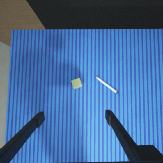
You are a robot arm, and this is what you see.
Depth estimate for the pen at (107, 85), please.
33.3 centimetres.

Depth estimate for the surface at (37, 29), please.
111.7 centimetres.

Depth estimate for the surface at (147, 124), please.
32.9 centimetres.

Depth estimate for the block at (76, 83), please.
31.0 centimetres.

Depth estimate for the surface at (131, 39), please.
34.9 centimetres.

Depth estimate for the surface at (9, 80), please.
35.6 centimetres.

